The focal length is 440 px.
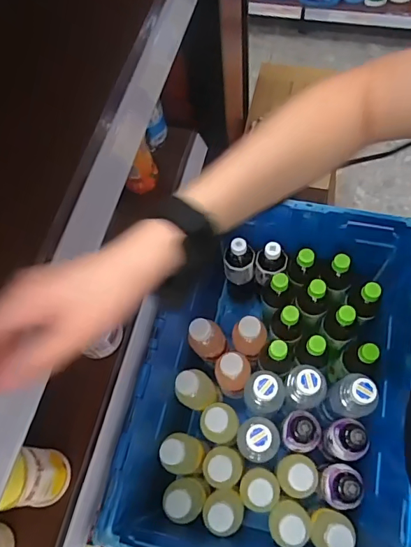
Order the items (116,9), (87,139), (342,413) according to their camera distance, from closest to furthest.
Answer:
(116,9) < (342,413) < (87,139)

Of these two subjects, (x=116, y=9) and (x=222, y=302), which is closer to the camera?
(x=116, y=9)

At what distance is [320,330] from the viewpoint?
2.731 feet

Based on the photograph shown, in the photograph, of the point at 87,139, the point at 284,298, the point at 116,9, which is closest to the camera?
the point at 116,9

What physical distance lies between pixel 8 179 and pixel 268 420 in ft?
2.56

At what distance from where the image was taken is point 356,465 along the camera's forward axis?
71.3 centimetres

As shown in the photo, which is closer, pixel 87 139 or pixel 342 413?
pixel 342 413

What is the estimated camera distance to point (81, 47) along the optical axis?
29.91 inches

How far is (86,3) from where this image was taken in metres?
0.67

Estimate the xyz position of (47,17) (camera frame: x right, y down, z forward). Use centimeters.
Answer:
(-25.1, -40.8, 70.9)

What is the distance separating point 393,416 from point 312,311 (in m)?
0.23

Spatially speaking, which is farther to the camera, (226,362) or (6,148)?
(6,148)

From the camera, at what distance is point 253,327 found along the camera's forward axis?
30.91 inches

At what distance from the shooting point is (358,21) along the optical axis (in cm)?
173.9

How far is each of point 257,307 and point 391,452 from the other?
0.42 metres

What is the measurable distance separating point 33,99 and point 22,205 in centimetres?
28.8

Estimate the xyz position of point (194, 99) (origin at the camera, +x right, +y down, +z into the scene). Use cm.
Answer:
(-1.8, -30.9, 78.0)

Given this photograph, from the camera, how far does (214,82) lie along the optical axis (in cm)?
78.0

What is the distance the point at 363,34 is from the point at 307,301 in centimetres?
146.9

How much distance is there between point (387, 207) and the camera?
5.239 ft

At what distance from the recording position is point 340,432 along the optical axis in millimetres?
717

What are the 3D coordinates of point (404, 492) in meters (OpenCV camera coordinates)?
(0.314, 0.345, 0.679)

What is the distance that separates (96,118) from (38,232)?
1.180 ft
